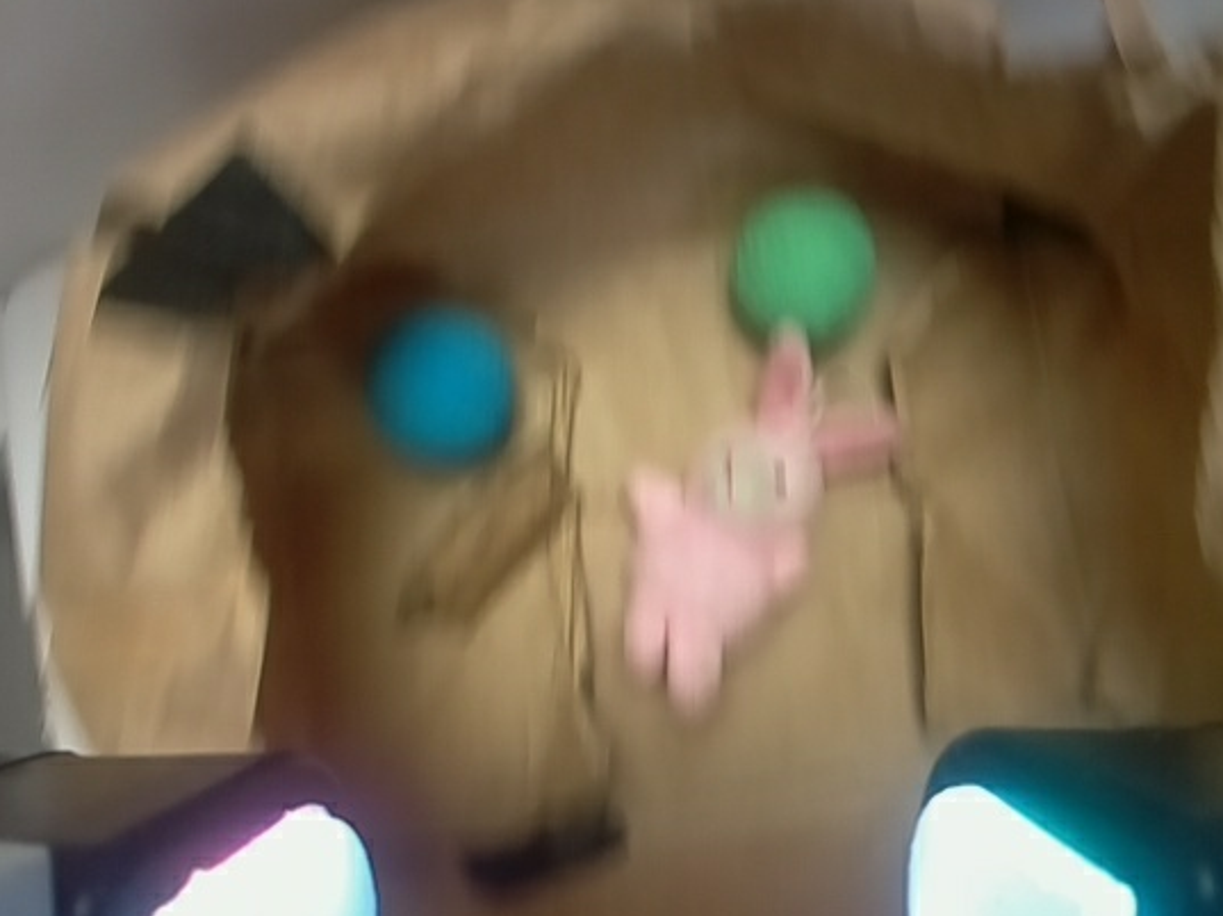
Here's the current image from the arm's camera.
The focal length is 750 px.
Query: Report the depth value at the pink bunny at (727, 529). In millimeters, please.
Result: The depth is 198 mm.
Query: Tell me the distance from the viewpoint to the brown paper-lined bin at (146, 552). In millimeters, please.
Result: About 123 mm.
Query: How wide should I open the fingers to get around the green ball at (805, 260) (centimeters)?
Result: That'd be about 3.9 cm.
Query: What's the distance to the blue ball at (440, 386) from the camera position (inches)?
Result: 7.4 in, roughly.
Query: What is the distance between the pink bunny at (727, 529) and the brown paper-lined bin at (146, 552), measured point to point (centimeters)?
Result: My estimate is 13.2 cm.
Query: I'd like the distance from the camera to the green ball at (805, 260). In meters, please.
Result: It's about 0.195 m away.
